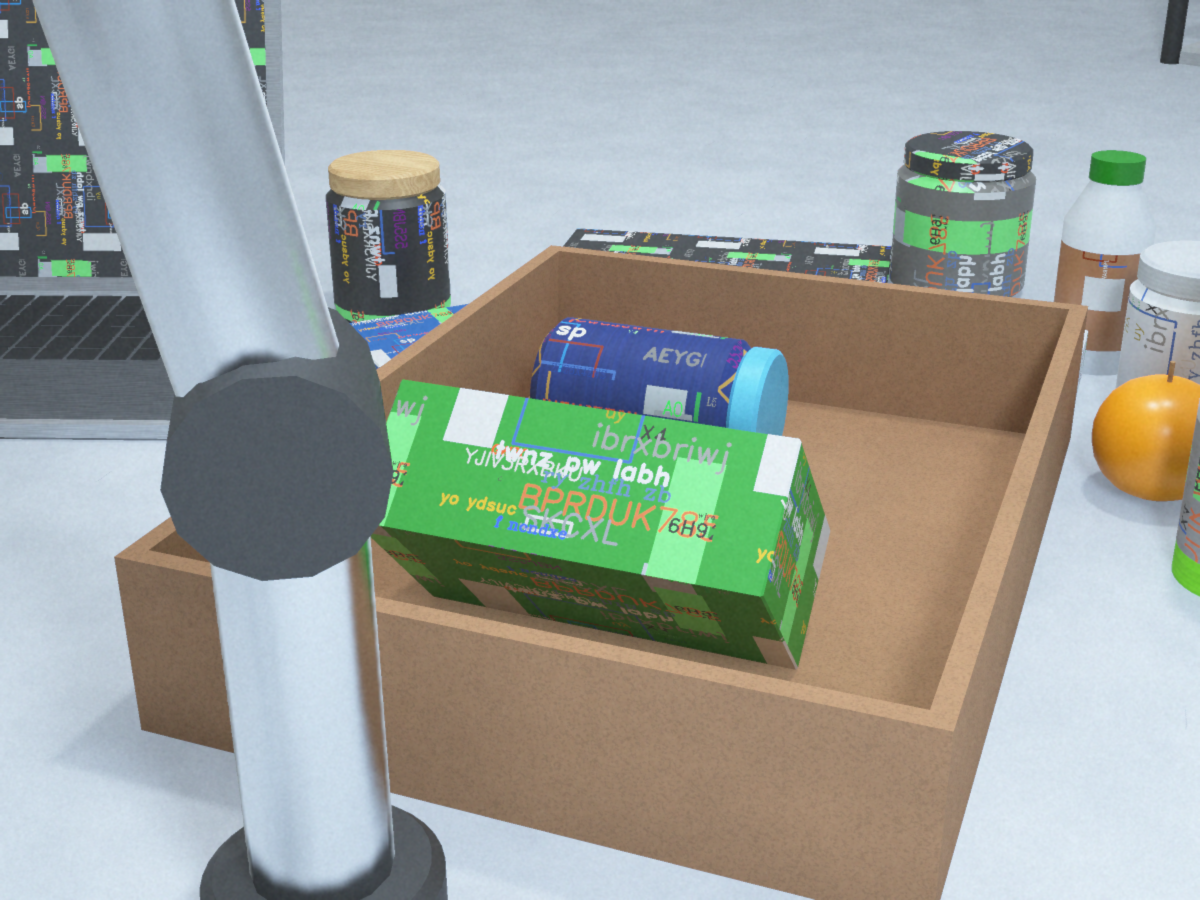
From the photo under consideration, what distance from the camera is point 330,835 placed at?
1.425 ft

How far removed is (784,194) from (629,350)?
0.55 meters

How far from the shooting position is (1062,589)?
67.9 centimetres

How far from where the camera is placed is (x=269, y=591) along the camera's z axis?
0.40m

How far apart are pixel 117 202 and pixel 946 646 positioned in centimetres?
39.7

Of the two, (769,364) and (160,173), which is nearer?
(160,173)

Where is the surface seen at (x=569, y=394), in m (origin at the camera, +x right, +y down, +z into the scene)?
(-0.015, -0.027, 0.762)

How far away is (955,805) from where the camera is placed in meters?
0.50

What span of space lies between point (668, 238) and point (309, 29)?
41.39 inches

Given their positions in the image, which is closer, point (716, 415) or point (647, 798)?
point (647, 798)

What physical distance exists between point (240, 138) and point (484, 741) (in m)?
0.24

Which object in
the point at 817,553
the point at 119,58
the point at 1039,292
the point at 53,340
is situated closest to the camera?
the point at 119,58

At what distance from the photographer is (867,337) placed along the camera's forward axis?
2.737 ft

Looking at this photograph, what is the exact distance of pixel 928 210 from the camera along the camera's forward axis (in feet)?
3.26

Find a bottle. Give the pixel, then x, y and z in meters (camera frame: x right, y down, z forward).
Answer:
[1105,252], at (0.287, -0.112, 0.874)

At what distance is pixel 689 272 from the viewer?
0.86m

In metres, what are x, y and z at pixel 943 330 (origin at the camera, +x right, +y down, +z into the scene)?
(0.182, -0.063, 0.817)

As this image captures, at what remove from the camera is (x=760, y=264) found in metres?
1.06
